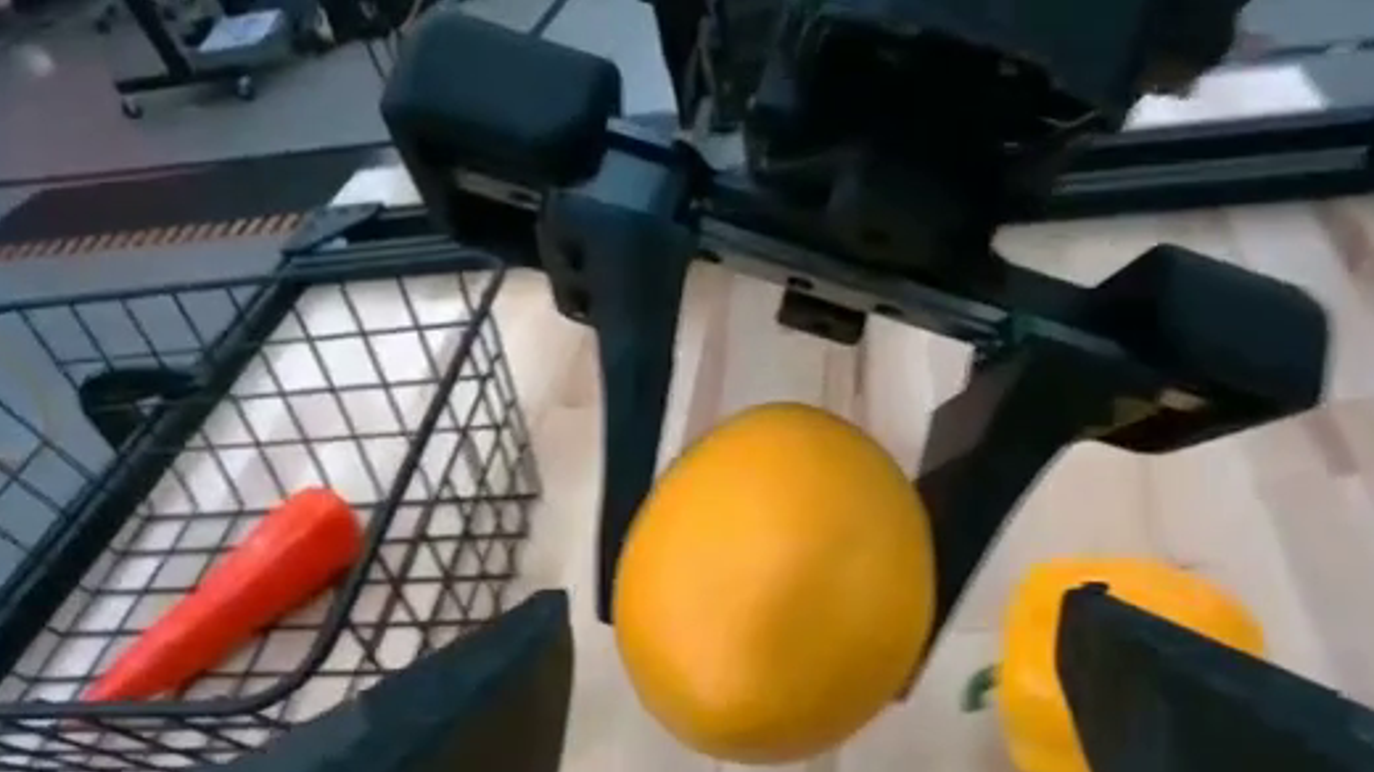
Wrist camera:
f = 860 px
Does a 0.03 m opening suffice to grasp the orange @ column 772, row 604 across its width? (yes/no) No
